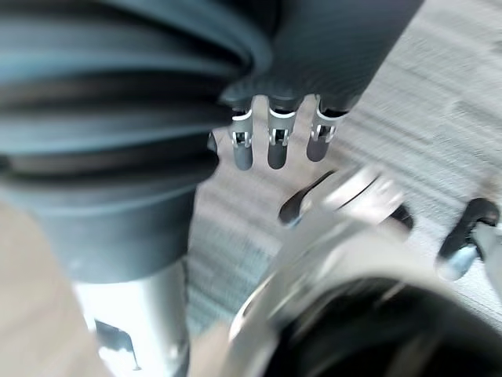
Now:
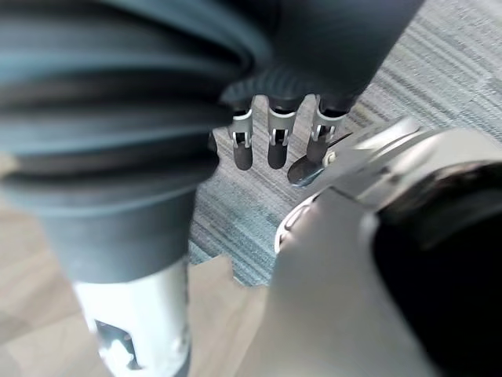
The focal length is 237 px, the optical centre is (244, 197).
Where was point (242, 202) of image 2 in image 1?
[241, 248]
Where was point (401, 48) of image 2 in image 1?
hidden
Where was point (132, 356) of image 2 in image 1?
moved
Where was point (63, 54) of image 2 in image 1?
on the gripper
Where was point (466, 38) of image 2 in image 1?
[424, 68]
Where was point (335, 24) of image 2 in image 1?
on the gripper
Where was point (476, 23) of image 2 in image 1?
[432, 53]
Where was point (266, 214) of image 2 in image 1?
[265, 257]
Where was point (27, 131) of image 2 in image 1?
on the gripper
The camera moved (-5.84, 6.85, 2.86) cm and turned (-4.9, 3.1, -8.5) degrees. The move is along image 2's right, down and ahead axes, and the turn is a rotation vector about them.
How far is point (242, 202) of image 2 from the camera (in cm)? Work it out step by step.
In image 1: (241, 248)
Lens distortion: small
Without the rotation = (241, 248) rotated by (4.9, -3.1, 8.5) degrees = (222, 225)
Disparity in y = 225 - 202 = 23 px
Pixels from centre = 225 - 197 = 28 px
Depth = (focal length * move down - pixels from centre * move ahead) / disparity = (237 * 6.85 - 28 * 2.86) / 23 = (1623.45 - 80.08) / 23 = 1543.37 / 23 = 67.1 cm
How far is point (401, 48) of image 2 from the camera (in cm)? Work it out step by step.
In image 1: hidden, so can't triangulate
Depth by eye: about 51.1 cm
